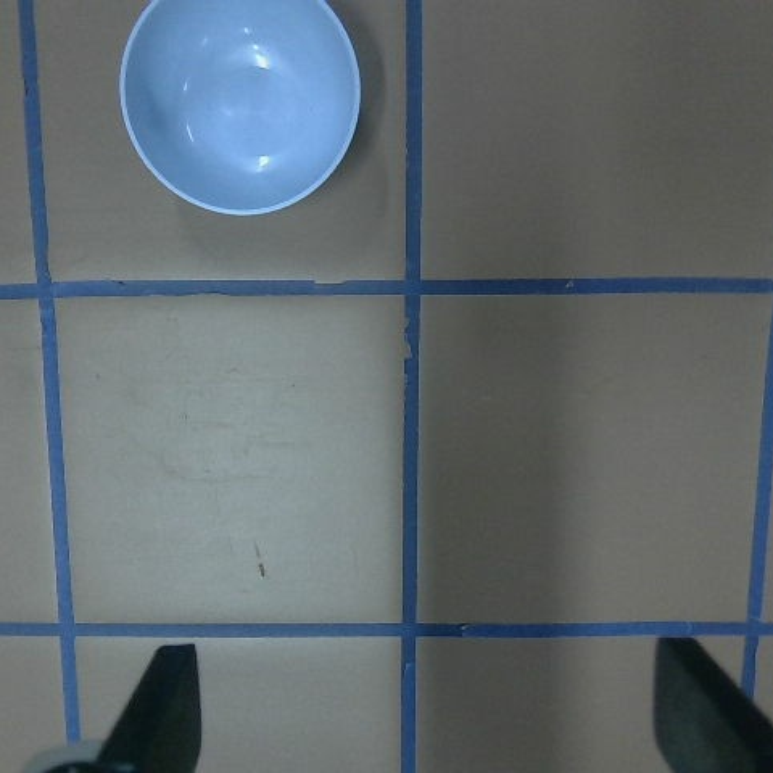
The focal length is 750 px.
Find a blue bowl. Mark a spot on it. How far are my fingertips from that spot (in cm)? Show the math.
Where the fingertips would meet: pixel (421, 657), depth ≈ 16.0 cm
Blue bowl: pixel (239, 89), depth ≈ 45.9 cm
Ahead = object depth - fingertip depth = 45.9 - 16.0 = 29.9 cm
Right of the fingertips ≈ -8.9 cm
Down from the fingertips ≈ -24.2 cm
Distance = √(ahead² + right² + down²) = √(29.9² + (-8.9)² + (-24.2)²) = 39.5 cm
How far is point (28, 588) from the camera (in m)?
0.525
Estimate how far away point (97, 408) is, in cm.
50.4
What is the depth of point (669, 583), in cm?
52.0
